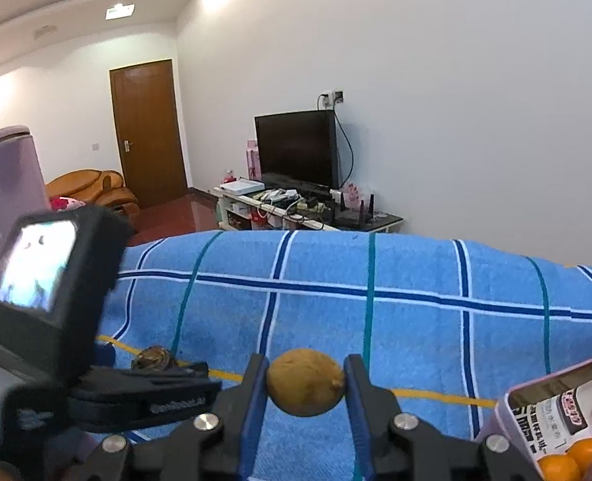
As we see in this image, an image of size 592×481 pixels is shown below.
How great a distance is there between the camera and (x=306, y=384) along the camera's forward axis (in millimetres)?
96

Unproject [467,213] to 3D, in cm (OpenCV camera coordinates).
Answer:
(72.8, -13.6, 117.9)

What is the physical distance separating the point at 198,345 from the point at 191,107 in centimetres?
408.3

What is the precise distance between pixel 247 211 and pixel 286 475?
2109 mm

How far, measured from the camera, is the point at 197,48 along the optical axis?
305.0cm

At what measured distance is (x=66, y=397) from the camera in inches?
3.19

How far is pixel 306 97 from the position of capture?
6.014ft

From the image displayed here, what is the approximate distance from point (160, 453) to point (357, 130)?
1.687m

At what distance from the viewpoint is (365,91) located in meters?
1.448

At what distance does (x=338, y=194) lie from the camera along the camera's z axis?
1.552 metres

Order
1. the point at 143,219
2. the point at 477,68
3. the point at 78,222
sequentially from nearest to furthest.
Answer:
the point at 78,222
the point at 477,68
the point at 143,219

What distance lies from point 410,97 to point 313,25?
84.9cm

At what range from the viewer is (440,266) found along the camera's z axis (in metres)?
0.231

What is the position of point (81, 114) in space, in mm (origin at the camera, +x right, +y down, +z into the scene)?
(-2821, -1796, 3154)

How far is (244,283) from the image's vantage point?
25.6 cm

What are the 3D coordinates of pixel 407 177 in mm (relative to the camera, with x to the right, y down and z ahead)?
(529, -312, 1402)

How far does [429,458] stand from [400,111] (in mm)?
1501

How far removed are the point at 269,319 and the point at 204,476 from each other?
18.0 centimetres

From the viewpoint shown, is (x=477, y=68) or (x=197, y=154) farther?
(x=197, y=154)

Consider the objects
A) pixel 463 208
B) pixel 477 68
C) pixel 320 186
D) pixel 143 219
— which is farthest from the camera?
pixel 143 219

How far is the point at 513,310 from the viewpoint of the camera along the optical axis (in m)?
0.197

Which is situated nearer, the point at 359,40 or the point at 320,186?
the point at 359,40

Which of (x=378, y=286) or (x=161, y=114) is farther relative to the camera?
(x=161, y=114)
